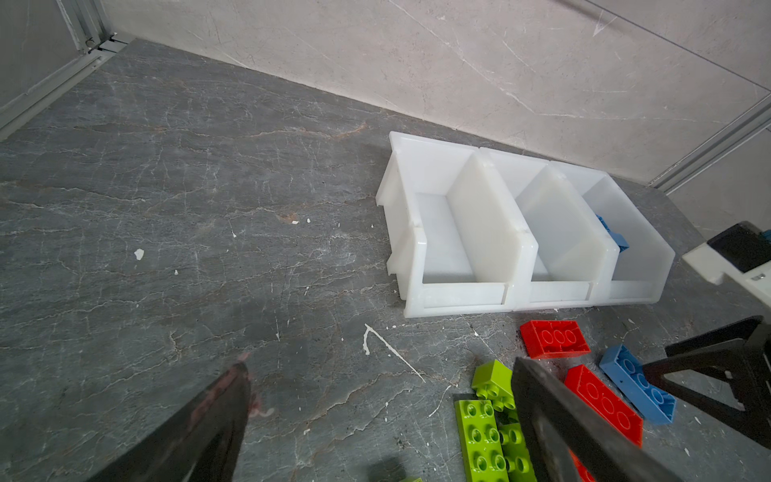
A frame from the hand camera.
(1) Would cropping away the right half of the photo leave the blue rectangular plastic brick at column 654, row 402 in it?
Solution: no
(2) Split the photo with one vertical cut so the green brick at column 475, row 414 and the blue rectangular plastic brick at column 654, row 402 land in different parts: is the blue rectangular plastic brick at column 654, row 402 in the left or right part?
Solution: right
